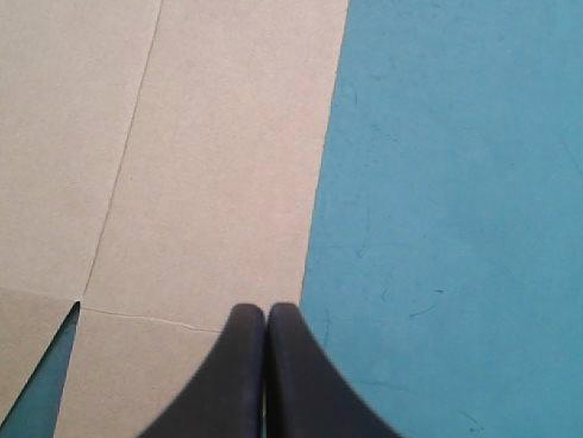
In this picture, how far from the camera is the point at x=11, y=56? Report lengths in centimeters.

approximately 28.5 cm

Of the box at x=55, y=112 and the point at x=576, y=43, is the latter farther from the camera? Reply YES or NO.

YES

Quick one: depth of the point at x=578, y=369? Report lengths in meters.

approximately 0.300 m

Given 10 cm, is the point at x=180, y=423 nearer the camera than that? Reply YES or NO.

YES

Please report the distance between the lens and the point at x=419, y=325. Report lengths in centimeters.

approximately 29.1 cm

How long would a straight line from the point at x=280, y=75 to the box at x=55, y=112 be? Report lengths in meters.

approximately 0.116 m

